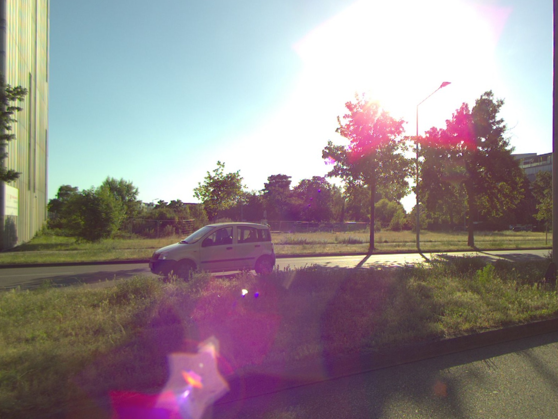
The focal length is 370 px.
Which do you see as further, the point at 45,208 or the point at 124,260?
the point at 45,208

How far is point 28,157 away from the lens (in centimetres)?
2829

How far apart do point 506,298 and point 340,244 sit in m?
19.0

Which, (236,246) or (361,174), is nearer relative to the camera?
(236,246)

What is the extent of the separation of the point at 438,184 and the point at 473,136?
12.6 ft

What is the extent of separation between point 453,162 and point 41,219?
35.7 meters

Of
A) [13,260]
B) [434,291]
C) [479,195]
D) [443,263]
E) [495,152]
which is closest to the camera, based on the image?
[434,291]

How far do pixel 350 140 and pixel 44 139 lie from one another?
1178 inches

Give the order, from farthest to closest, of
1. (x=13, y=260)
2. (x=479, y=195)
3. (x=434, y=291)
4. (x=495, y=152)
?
(x=479, y=195) → (x=495, y=152) → (x=13, y=260) → (x=434, y=291)

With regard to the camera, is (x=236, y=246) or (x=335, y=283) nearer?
(x=335, y=283)

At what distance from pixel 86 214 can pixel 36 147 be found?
34.6 feet

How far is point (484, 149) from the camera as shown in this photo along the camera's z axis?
24720 millimetres

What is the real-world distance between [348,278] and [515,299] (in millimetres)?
3170

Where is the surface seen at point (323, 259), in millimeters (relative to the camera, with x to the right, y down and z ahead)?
(1918, 2067, 15783)

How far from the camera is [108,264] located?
46.9 ft

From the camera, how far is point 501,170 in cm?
2505

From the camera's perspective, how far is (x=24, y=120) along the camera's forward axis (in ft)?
89.0

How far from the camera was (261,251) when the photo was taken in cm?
1070

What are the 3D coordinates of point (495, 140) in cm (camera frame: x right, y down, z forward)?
(1562, -474, 2583)

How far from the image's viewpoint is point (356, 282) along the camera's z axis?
740cm

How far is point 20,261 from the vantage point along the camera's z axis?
47.1 ft

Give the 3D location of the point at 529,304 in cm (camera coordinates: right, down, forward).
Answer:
(392, 142, 555)

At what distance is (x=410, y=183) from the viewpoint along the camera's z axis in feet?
87.2
